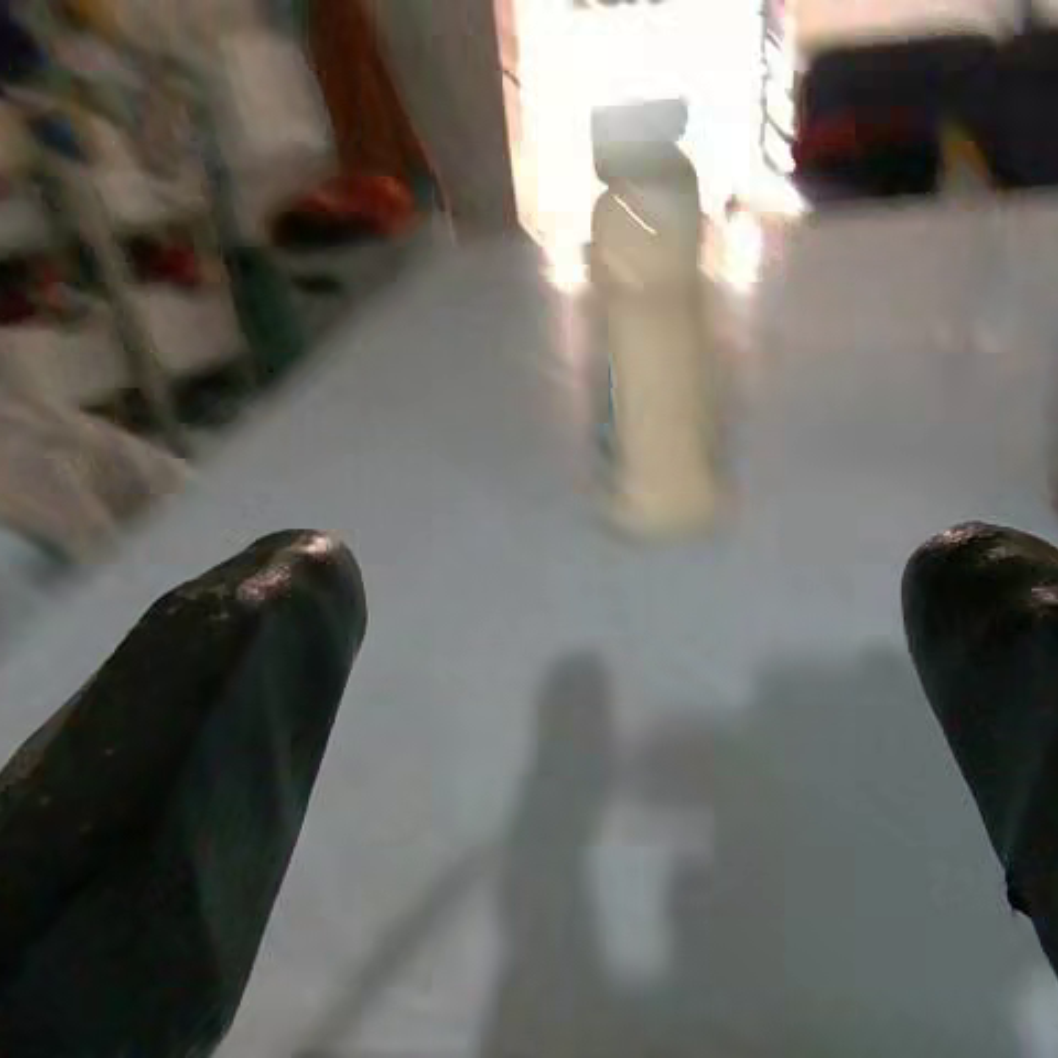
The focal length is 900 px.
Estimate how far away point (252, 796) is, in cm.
7.1
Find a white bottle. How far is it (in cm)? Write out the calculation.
Location: (651, 333)
Opposite edges: (634, 106), (670, 534)
Size in pixels = √((670 - 634)² + (534 - 106)²) = 430 px
Real size ≈ 13.4 cm
Distance = focal length · real size / size in pixels = 900 · 13.4 / 430 = 28.0 cm
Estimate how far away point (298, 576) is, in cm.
8.6
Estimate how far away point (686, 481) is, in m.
0.31
